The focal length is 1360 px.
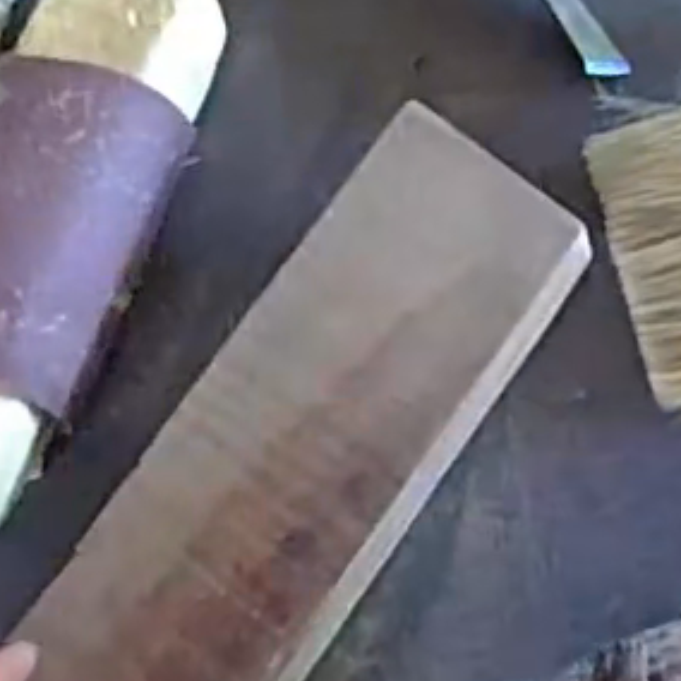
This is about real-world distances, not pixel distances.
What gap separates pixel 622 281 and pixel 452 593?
105 mm

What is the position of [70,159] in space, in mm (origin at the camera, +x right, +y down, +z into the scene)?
(-77, -52, 399)

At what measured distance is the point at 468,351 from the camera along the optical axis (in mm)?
374

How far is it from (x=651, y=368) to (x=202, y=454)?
132mm

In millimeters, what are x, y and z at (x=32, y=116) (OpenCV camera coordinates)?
(-90, -66, 406)

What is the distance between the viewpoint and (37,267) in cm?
38.8

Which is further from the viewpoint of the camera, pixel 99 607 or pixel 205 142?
pixel 205 142

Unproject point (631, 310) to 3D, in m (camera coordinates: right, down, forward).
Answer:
(0.087, -0.009, 0.403)

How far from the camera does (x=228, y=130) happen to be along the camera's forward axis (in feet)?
1.48

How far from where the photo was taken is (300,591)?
362mm

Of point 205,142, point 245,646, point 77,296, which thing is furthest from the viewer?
point 205,142

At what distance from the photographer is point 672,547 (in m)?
0.39

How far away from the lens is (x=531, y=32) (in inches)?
16.92

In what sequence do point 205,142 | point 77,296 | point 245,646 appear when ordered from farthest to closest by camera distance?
point 205,142 > point 77,296 > point 245,646

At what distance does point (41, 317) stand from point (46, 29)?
93 millimetres

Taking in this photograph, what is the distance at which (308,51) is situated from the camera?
0.46 meters

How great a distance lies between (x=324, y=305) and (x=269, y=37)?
12.2 cm

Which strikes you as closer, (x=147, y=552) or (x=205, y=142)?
(x=147, y=552)

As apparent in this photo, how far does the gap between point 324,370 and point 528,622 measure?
3.75 inches

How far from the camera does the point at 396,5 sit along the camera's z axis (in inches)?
17.88

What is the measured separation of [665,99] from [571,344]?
0.08 meters

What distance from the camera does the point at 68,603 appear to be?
0.37m

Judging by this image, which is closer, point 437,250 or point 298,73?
point 437,250
